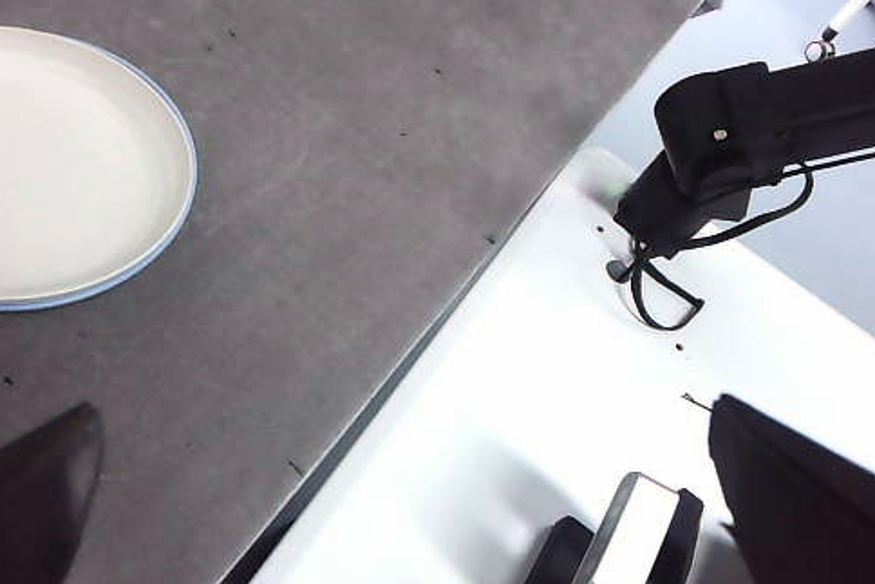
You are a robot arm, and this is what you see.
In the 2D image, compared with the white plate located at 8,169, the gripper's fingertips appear lower.
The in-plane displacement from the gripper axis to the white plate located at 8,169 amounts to 10 inches left and 3 inches down.
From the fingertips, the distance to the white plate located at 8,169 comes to 18 inches.
